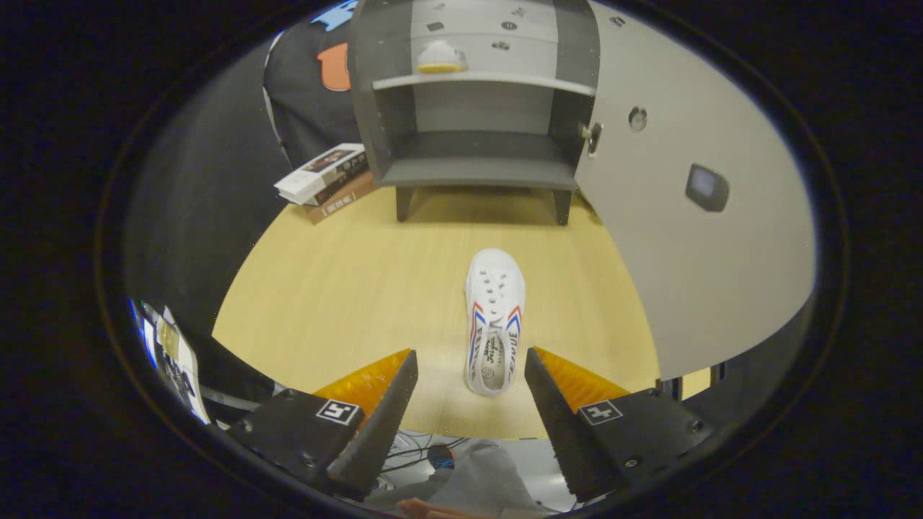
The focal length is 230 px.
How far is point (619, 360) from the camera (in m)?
0.270
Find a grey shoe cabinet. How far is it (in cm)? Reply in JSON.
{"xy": [471, 108], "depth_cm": 48.6}
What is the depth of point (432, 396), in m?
0.250
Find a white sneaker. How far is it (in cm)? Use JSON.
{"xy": [493, 316], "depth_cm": 28.4}
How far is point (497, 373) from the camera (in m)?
0.250
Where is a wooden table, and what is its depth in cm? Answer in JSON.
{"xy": [346, 289], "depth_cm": 36.4}
